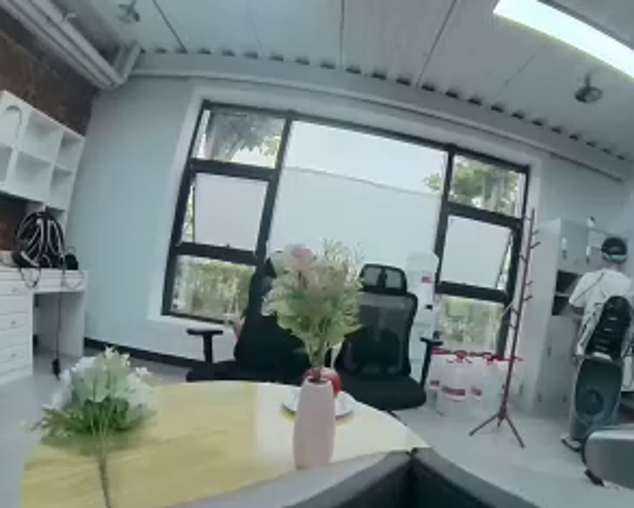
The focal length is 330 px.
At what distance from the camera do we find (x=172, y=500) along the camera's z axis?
12.36 inches

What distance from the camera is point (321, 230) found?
329.3 cm

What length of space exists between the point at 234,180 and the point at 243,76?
996 millimetres

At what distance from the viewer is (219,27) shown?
8.601 ft

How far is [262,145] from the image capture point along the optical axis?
11.138ft

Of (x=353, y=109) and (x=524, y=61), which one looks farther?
(x=353, y=109)

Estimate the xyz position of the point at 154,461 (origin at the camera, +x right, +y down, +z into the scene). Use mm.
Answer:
(-231, 264, 384)

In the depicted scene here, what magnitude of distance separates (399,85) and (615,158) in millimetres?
2654

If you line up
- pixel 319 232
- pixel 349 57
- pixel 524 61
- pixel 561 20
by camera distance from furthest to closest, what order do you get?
pixel 319 232 > pixel 349 57 > pixel 524 61 > pixel 561 20

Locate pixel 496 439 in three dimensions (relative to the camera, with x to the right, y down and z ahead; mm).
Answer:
(1201, 1309, 1805)

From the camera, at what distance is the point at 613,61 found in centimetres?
129.7

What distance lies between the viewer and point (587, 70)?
182.1cm

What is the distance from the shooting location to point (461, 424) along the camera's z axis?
2057 millimetres

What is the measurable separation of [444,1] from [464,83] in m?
0.962

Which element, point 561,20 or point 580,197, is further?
point 580,197

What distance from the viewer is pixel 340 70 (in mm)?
2965

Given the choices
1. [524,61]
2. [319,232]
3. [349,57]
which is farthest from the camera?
[319,232]

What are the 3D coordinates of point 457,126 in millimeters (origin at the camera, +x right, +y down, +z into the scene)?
(1329, -1314, 2969)

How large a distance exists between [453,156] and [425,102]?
26.67 inches

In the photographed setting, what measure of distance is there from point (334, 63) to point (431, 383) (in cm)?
296.6

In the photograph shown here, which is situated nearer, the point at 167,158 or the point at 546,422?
the point at 546,422

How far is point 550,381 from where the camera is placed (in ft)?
7.345

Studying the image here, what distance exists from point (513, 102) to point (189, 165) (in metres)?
3.216
